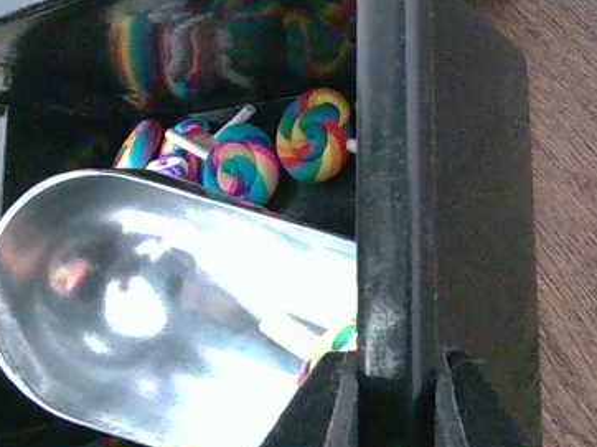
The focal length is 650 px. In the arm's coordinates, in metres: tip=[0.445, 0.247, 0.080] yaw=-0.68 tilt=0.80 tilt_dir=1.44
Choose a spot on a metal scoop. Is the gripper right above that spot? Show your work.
Metal scoop: at (157, 310)
Where the gripper would land: (393, 387)
Offset right in the picture ≈ -0.070 m
Offset up in the picture ≈ 0.010 m
Picture right, in the arm's axes = (cos(yaw), sin(yaw)) = (cos(-0.68), sin(-0.68)) = (0.778, -0.629)
Picture up, in the arm's axes = (-sin(yaw), cos(yaw)) = (0.629, 0.778)
Move = offset right × picture right + offset up × picture up = -0.070 × (0.778, -0.629) + 0.010 × (0.629, 0.778) = (-0.048, 0.052) m
Goal = tip + move = (0.445, 0.247) + (-0.048, 0.052) = (0.397, 0.299) m
Length of the move = √((-0.048)² + 0.052²) = 0.071 m
Lined up (within 0.02 m)? 0.071 ≥ 0.02, so no
